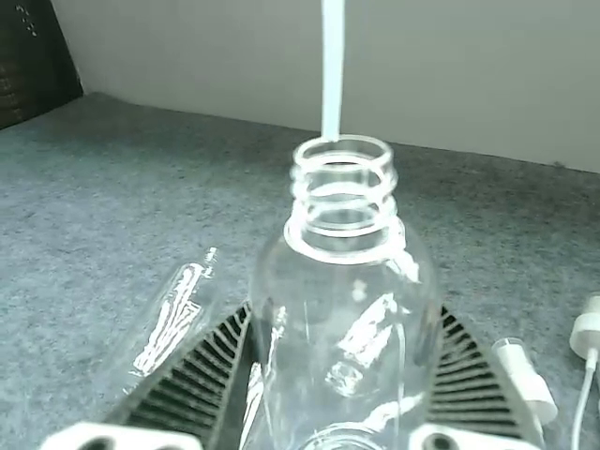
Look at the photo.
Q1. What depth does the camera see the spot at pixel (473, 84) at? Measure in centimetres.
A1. 42.0

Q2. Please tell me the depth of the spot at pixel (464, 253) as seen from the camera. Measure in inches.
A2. 12.7

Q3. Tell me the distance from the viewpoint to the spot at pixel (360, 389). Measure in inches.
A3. 4.1

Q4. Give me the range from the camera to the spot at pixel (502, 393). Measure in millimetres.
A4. 85

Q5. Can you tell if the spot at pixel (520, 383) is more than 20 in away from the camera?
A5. No

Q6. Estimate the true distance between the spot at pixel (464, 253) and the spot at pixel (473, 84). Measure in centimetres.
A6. 19.3

